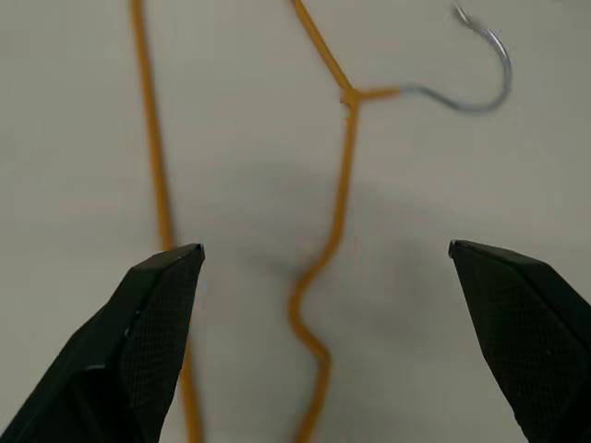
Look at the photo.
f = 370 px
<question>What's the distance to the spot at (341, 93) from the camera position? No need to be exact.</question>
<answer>16 cm</answer>
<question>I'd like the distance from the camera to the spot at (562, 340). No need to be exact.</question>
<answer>6 cm</answer>
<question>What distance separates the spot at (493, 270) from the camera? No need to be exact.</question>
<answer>8 cm</answer>
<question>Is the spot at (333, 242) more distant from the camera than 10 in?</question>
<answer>No</answer>
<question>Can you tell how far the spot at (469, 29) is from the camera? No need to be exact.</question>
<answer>18 cm</answer>
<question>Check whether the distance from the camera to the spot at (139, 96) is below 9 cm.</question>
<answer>No</answer>
